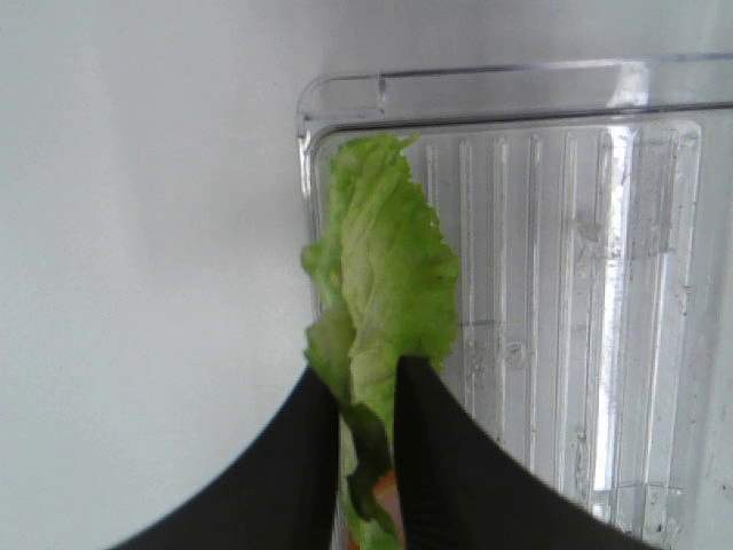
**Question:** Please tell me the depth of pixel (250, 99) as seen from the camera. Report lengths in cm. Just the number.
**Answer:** 17.5

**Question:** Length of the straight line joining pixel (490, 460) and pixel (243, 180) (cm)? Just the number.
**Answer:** 12.8

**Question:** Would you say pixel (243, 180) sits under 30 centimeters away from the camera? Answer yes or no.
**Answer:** Yes

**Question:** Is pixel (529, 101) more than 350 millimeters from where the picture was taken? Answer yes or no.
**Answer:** No

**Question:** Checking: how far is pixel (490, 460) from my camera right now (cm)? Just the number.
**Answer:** 7.9

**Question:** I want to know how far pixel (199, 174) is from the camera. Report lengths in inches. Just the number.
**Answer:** 7.1

